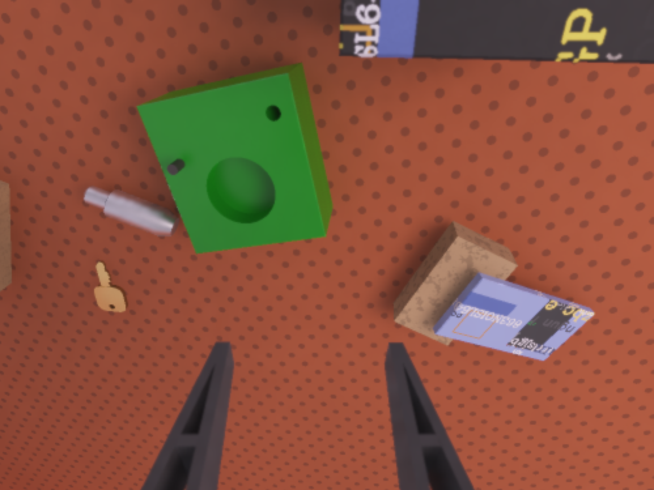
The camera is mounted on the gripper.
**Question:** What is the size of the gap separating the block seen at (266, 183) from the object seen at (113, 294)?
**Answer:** 8 centimeters

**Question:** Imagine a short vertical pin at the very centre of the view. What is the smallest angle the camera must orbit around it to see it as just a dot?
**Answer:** 30°

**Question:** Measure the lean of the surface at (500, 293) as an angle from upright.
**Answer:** 74°

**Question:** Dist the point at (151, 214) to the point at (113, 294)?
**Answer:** 8 centimeters

